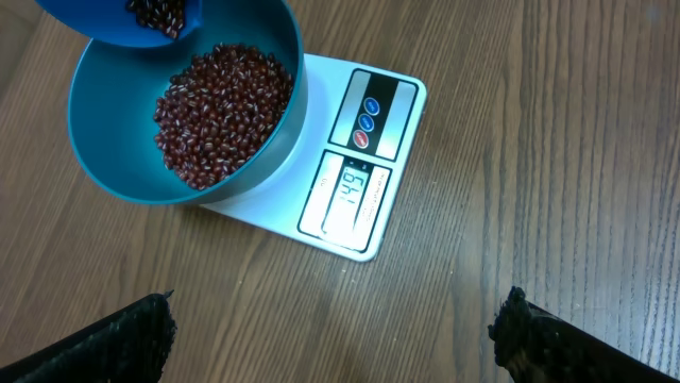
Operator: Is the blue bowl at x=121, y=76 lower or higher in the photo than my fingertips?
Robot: The blue bowl at x=121, y=76 is higher in the photo.
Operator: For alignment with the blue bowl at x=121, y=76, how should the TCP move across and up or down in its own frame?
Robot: The sideways and vertical offset from the gripper's axis to the blue bowl at x=121, y=76 is 16.7 cm left and 3.7 cm up.
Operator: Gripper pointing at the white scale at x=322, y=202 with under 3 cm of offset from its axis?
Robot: no
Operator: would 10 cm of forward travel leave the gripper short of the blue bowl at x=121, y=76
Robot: yes
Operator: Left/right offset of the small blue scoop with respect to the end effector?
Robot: Around 16.7 cm left.
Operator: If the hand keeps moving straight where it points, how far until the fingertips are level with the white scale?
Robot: Roughly 16.5 cm ahead of the tips.
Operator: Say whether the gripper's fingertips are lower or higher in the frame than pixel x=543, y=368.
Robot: In the frame, the gripper's fingertips appear higher than pixel x=543, y=368.
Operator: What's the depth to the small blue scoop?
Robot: That's 23.7 cm.
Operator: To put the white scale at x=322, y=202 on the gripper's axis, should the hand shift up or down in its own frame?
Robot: To aim directly at the white scale at x=322, y=202, the end effector must shift, in its own frame, down.
